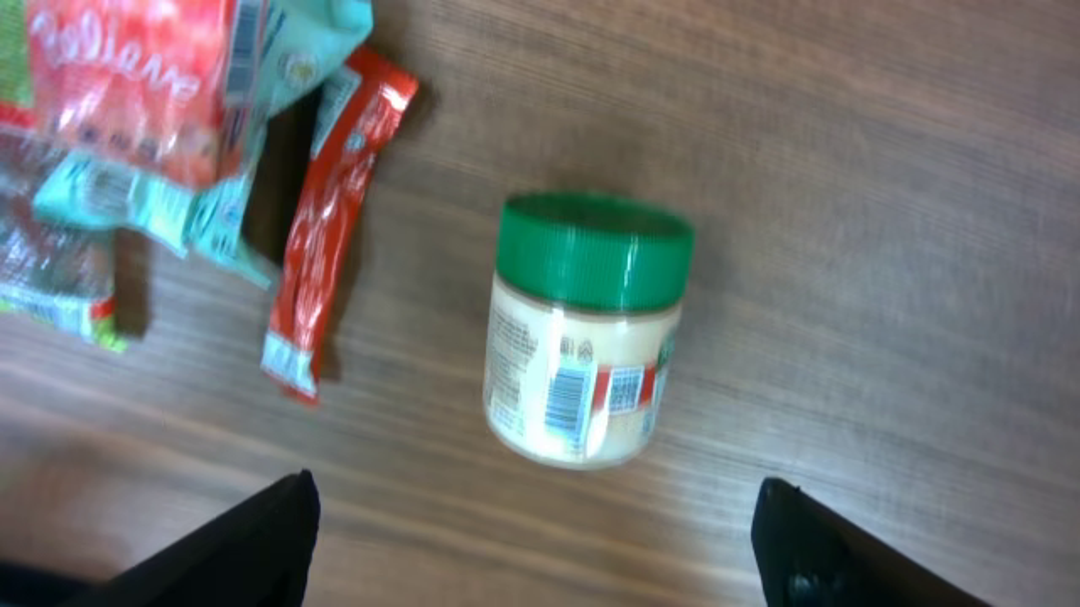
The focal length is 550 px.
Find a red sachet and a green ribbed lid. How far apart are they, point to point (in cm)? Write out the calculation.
Red sachet: pixel (368, 90), depth ~ 19.6 cm
Green ribbed lid: pixel (594, 250), depth ~ 15.8 cm
Offset in the image plane ~ 9.8 cm
Depth offset = 19.6 - 15.8 = 3.8 cm
Total distance = sqrt(offset in the image plane**2 + depth offset**2) = sqrt(9.8**2 + 3.8**2) = 10.5 cm
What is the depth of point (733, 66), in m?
0.199
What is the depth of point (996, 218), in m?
0.214
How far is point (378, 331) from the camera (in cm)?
24.5
